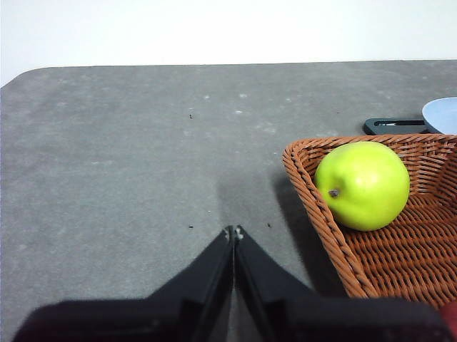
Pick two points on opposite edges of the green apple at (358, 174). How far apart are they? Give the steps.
Real size ≈ 7.2 cm
Edges: (342, 145), (387, 224)
Apparent size = √((387 - 342)² + (224 - 145)²) = 91 px
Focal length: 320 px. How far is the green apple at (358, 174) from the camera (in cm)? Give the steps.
Distance from the camera = focal length · real size / apparent size = 320 · 7.2 / 91 = 25.3 cm
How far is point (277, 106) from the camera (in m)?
0.550
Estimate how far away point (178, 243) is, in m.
0.288
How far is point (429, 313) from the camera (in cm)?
5.4
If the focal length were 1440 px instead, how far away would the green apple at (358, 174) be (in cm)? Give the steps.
Distance from the camera = focal length · real size / apparent size = 1440 · 7.2 / 91 = 113.9 cm
